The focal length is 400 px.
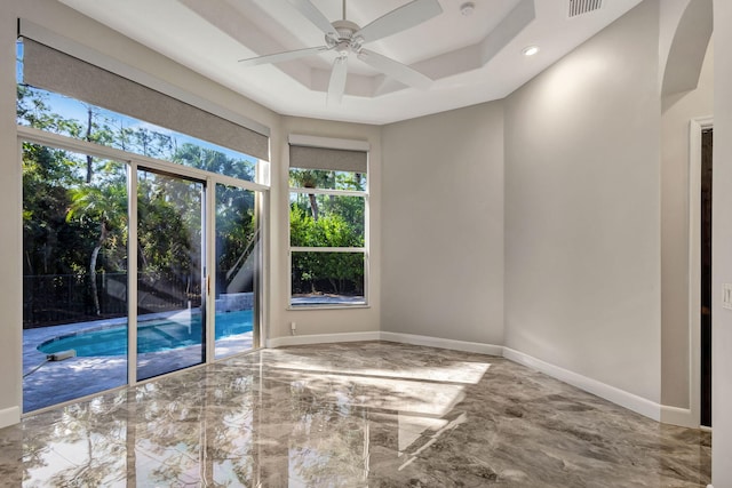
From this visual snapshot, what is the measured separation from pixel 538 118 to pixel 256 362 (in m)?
4.06

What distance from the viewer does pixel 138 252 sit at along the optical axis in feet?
12.2

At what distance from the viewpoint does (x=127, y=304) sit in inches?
141

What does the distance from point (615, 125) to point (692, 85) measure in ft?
1.75

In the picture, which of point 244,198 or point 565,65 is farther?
point 244,198

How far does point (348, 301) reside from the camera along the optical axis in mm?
5645

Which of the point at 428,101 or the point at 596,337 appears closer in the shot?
the point at 596,337

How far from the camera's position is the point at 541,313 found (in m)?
4.09

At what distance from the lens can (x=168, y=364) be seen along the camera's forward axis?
4.01 meters

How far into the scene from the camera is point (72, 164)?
126 inches

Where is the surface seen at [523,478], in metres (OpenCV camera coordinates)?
(0.85, 1.27, 2.15)

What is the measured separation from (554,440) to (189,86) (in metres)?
4.45

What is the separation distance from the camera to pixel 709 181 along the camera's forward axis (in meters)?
2.75

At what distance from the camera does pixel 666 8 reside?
2.80 meters

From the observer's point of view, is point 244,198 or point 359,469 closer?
point 359,469

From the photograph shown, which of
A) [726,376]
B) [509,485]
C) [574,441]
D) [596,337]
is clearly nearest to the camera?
[726,376]

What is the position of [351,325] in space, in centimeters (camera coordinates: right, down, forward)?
(-20, 115, 560)

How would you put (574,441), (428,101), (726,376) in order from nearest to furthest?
(726,376) → (574,441) → (428,101)

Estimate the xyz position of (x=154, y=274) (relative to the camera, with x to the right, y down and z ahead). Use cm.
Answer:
(-207, 30, 387)

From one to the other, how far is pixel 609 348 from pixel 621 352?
12 cm

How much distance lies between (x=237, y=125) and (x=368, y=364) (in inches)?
124

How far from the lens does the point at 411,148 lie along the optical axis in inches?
215

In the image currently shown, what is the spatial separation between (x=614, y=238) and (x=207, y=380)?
12.7ft
